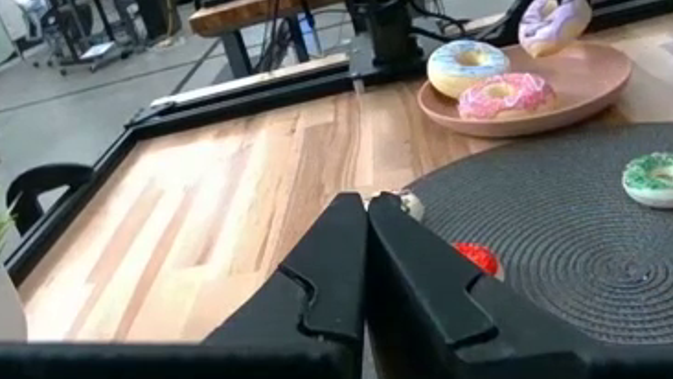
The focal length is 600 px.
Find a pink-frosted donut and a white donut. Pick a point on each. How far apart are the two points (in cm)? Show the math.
Pink-frosted donut: pixel (510, 92), depth ≈ 52.8 cm
White donut: pixel (466, 61), depth ≈ 62.1 cm
Gap across the image ≈ 4.1 cm
Depth gap = 62.1 − 52.8 = 9.3 cm
Total distance = √(gap across the image² + depth gap²) = √(4.1² + 9.3²) = 10.2 cm
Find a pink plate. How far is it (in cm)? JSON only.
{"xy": [589, 70], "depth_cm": 56.3}
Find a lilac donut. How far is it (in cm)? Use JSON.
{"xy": [556, 22], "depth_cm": 55.0}
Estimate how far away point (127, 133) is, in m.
0.843
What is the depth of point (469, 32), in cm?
79.6
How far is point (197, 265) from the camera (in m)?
0.482
